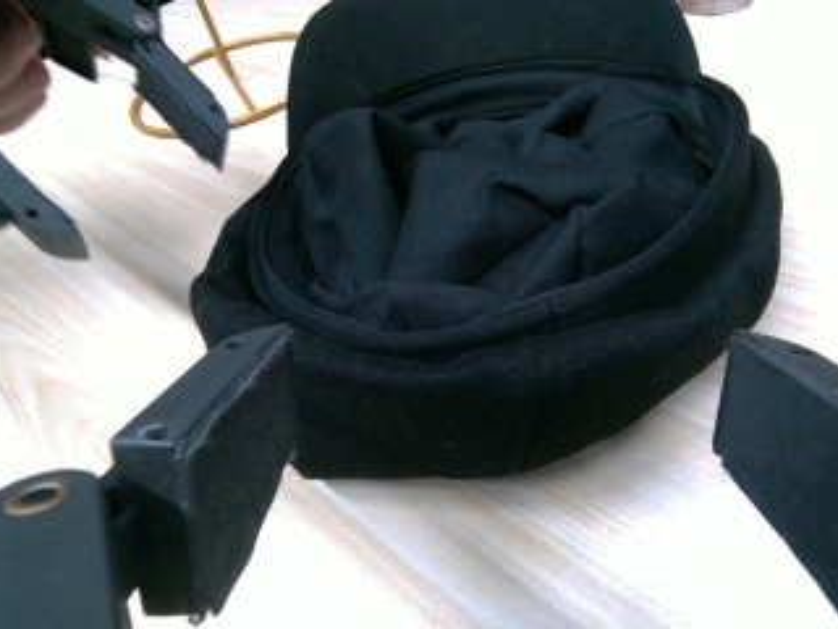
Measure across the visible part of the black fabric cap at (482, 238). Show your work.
True size ≈ 19.9 cm
Edges: (221, 238), (776, 238)
Size in the image = 776 − 221 = 555 px
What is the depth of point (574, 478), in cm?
17.5
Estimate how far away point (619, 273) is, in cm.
15.9
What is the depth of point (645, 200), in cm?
17.4
